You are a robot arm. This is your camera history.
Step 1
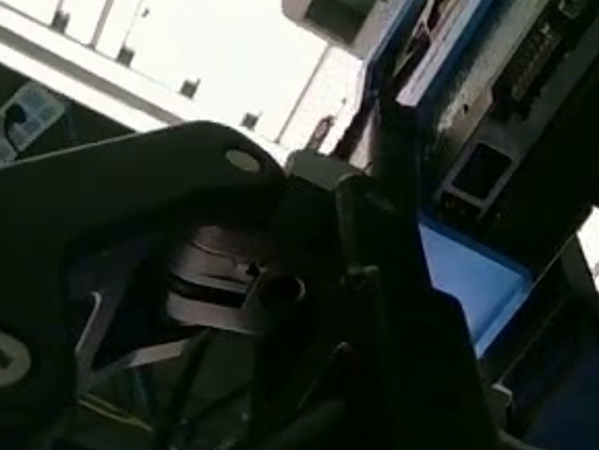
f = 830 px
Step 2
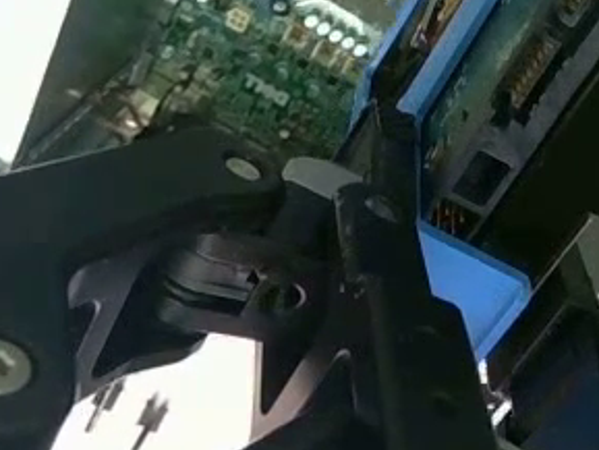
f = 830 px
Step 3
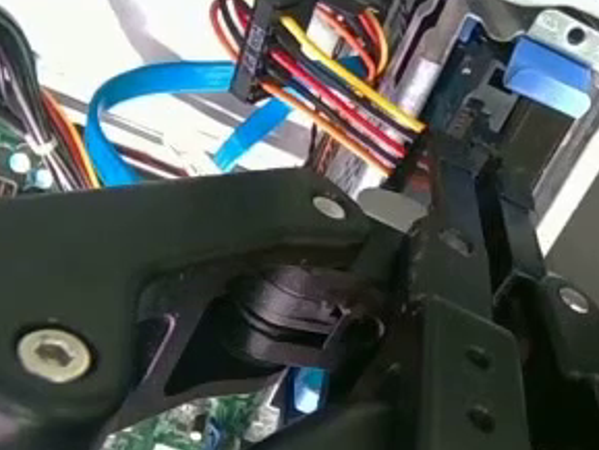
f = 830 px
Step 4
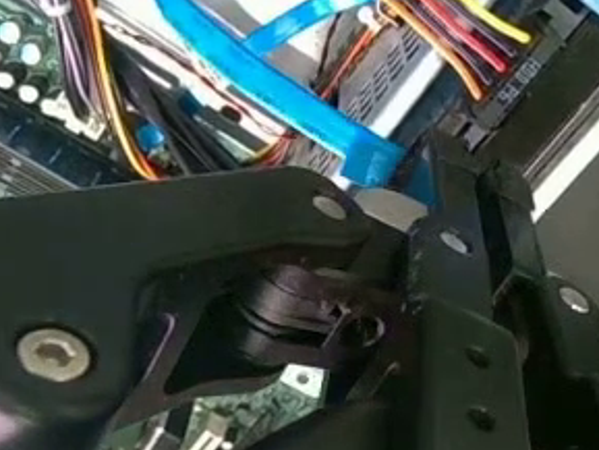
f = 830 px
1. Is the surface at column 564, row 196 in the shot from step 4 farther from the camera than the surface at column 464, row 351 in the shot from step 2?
yep
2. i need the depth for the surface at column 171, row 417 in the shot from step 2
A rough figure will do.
approximately 623 millimetres
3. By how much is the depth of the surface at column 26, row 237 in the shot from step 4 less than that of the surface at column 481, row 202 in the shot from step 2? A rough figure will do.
42 millimetres
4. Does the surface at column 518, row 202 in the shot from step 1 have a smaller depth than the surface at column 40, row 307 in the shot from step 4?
nope
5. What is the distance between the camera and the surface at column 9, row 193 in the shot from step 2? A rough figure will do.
approximately 89 millimetres
